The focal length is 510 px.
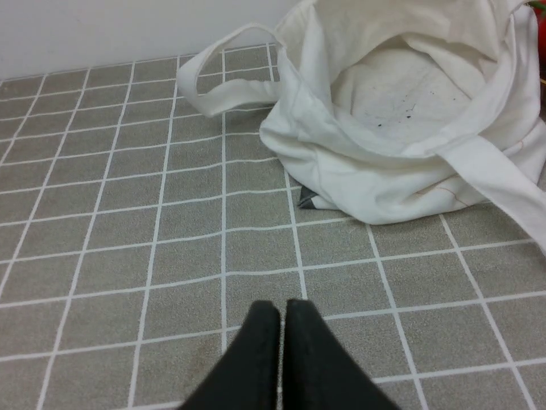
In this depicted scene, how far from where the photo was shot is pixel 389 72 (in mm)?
442

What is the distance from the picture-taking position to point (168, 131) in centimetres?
43.0

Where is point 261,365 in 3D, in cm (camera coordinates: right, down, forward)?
(-0.2, 2.7, 8.6)

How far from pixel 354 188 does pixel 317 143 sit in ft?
0.12

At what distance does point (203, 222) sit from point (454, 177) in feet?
0.53

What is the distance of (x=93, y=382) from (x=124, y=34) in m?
0.37

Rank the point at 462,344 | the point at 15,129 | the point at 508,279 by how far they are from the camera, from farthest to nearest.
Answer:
1. the point at 15,129
2. the point at 508,279
3. the point at 462,344

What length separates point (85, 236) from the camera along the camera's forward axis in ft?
1.12

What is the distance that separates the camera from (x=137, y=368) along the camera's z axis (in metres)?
0.26

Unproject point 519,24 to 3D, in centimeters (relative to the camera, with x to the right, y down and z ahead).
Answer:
(15.7, -11.5, 33.1)

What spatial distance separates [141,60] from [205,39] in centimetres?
7.1

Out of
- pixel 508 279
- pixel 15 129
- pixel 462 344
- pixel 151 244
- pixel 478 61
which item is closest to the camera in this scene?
pixel 462 344

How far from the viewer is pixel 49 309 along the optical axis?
298mm

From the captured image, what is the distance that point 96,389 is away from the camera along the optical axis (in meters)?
0.26

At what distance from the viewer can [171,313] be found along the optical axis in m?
0.29

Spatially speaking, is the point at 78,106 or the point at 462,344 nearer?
the point at 462,344

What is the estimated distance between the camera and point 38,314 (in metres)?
0.30

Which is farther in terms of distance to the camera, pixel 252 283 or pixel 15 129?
pixel 15 129

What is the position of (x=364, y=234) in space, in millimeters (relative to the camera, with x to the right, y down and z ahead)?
(57, 18, 321)

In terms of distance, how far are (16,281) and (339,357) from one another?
0.935 feet

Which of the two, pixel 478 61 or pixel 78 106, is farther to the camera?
pixel 78 106

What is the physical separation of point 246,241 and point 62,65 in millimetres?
332

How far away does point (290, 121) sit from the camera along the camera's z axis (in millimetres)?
334
